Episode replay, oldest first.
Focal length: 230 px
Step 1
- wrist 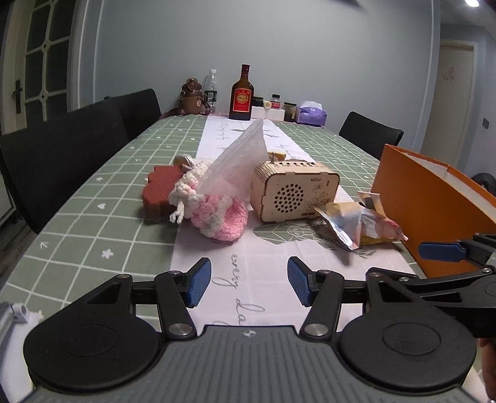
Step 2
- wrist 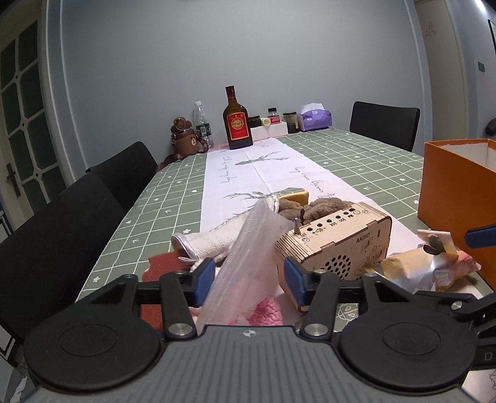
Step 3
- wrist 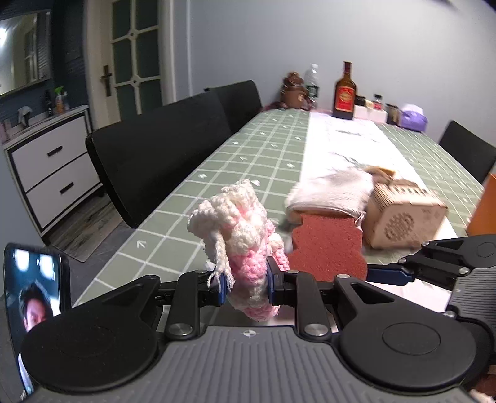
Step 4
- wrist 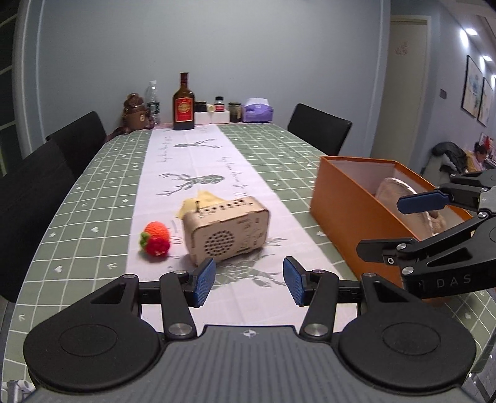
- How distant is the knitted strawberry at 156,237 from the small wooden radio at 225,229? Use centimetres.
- Approximately 10.3 centimeters.
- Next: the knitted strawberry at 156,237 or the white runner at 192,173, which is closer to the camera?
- The knitted strawberry.
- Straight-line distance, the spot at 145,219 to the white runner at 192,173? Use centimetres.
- Approximately 20.9 centimeters.
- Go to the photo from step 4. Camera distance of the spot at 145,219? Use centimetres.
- Approximately 39.0 centimeters.
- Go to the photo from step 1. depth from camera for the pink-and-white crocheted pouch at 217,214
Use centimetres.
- Approximately 24.3 centimeters.
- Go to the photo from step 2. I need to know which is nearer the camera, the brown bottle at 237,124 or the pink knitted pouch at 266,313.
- The pink knitted pouch.
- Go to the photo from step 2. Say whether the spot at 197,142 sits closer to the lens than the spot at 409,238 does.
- No.
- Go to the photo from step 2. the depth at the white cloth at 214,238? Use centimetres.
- Approximately 26.0 centimeters.
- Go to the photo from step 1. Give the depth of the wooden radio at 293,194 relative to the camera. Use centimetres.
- Approximately 29.3 centimeters.
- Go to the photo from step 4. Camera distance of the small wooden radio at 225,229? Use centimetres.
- Approximately 29.3 centimeters.
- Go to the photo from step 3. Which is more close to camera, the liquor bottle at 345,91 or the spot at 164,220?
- The spot at 164,220.
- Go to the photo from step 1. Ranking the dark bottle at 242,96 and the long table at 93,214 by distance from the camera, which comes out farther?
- The dark bottle.
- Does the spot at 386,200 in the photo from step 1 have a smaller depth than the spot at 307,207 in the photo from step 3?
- No.
